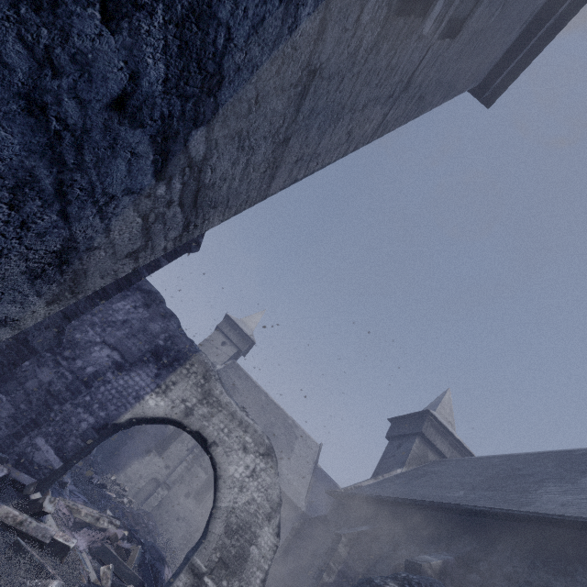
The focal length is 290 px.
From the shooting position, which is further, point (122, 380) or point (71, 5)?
point (122, 380)

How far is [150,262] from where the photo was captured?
539 cm

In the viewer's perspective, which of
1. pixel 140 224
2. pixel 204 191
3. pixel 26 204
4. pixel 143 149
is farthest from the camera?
pixel 204 191

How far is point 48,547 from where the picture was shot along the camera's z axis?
4539 mm

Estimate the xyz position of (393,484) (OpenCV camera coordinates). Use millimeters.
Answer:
(5163, 9921, 15227)

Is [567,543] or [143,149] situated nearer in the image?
[143,149]

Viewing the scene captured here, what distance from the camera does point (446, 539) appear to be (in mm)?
9273

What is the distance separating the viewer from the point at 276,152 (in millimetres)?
2508

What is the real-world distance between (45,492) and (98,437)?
1343mm

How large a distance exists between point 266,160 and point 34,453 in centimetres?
676

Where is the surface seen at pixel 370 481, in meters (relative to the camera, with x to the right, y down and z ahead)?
(4.45, 10.90, 17.06)

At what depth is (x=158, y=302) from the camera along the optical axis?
25.6 ft

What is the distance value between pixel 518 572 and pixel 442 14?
441 inches

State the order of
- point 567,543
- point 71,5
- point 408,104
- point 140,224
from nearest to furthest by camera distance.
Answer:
point 71,5 < point 140,224 < point 408,104 < point 567,543

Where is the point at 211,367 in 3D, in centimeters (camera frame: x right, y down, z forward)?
(-206, 186, 738)

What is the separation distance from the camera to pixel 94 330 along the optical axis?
22.5ft

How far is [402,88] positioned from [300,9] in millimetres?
2786

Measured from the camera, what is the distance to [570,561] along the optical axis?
653 cm

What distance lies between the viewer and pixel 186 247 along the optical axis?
19.2 feet

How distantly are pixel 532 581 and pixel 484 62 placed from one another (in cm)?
1208

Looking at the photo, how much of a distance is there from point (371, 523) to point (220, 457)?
10.2 m

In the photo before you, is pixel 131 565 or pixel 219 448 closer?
pixel 219 448

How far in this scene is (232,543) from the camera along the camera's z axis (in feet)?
18.0
